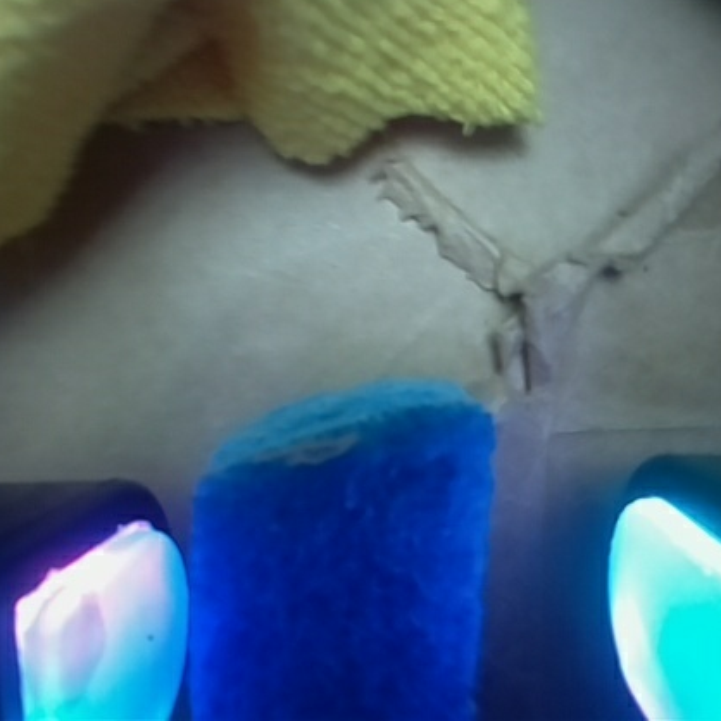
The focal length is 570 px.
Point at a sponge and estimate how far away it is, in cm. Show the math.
Position in the image: (337, 552)
Opposite edges: (192, 548), (485, 554)
Apparent size = sqrt((485 - 192)**2 + (554 - 548)**2) = 293 px
True size ~ 2.5 cm
Depth = focal length * true size / apparent size = 570 * 2.5 / 293 = 4.9 cm
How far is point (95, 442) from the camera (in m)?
0.078
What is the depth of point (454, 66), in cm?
6.4
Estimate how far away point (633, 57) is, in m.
0.077
